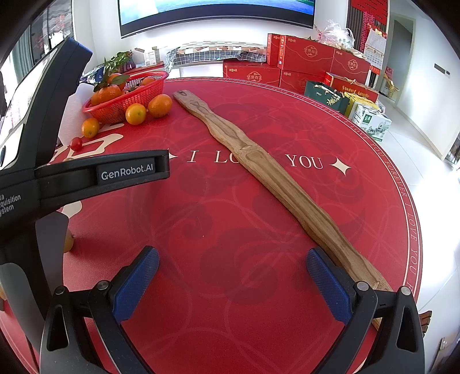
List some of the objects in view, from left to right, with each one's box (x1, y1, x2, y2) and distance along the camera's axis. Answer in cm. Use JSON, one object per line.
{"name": "red plastic basket", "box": [82, 71, 168, 124], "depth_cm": 20.1}
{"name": "orange fruit", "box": [82, 118, 99, 139], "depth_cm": 19.9}
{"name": "orange fruit", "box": [91, 91, 100, 106], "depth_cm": 21.3}
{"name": "orange fruit", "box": [98, 85, 121, 103], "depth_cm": 19.5}
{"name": "orange fruit", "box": [125, 103, 147, 125], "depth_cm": 20.5}
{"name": "orange fruit", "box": [148, 94, 172, 118], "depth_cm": 21.1}
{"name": "wooden back scratcher", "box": [173, 90, 392, 291], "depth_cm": 11.9}
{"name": "red cardboard box", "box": [223, 60, 281, 87], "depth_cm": 105.4}
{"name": "red cardboard box", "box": [279, 70, 324, 95], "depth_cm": 106.8}
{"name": "dark green box", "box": [304, 81, 349, 115], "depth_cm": 88.7}
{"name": "red cardboard box", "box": [323, 73, 378, 102], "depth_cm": 93.9}

